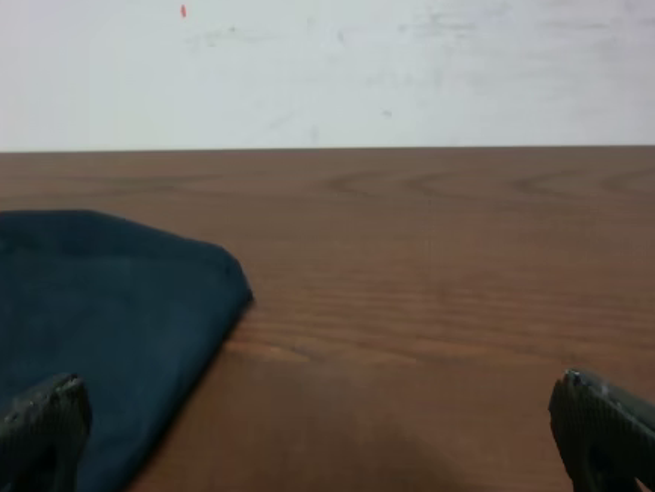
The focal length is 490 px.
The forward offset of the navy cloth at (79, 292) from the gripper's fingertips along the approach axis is 21cm.
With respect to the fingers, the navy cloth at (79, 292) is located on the left.
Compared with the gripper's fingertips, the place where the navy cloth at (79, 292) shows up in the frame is higher.
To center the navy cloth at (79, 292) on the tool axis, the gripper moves 17cm to the left and 12cm down.
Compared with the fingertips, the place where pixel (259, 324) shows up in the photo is higher.
